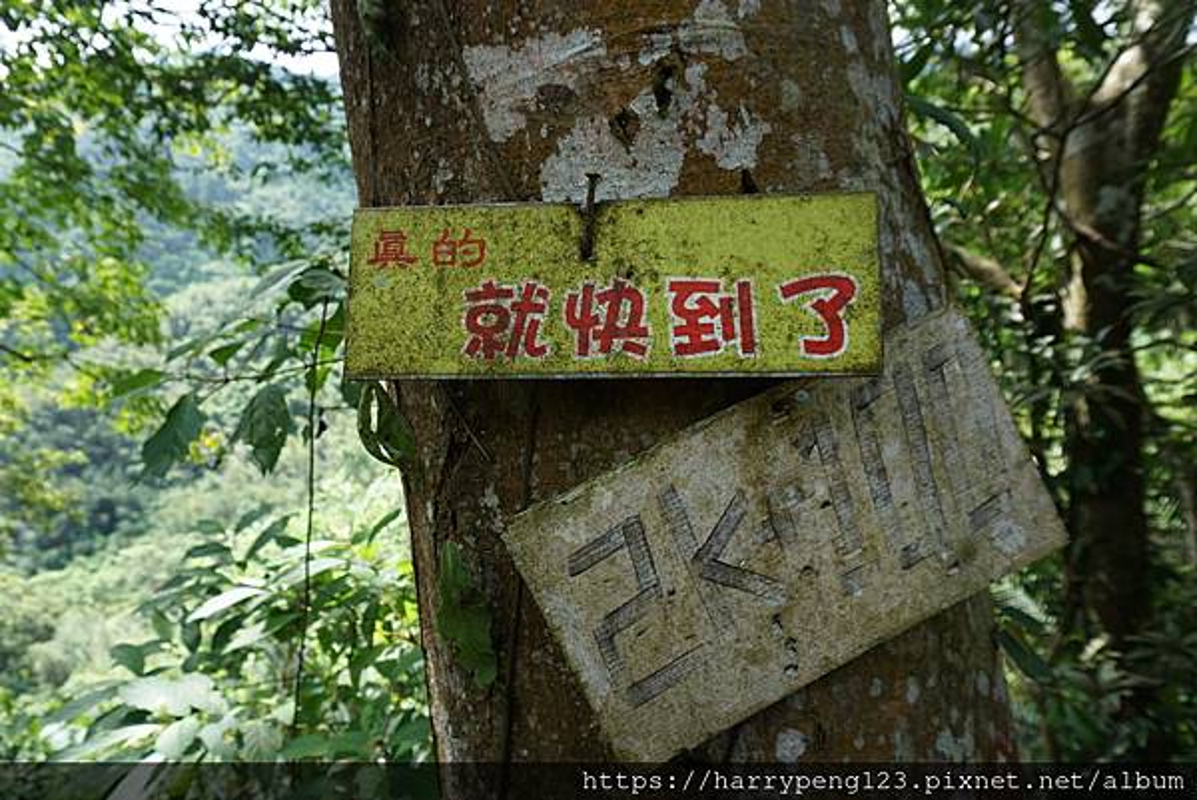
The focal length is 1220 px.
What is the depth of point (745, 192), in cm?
68.7
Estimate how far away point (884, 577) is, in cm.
68.3
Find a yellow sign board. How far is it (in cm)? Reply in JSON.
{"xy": [619, 290], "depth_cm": 66.1}
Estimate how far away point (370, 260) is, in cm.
69.0
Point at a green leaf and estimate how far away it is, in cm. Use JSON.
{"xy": [465, 617], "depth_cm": 68.6}
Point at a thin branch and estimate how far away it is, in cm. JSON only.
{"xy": [312, 511], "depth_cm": 94.0}
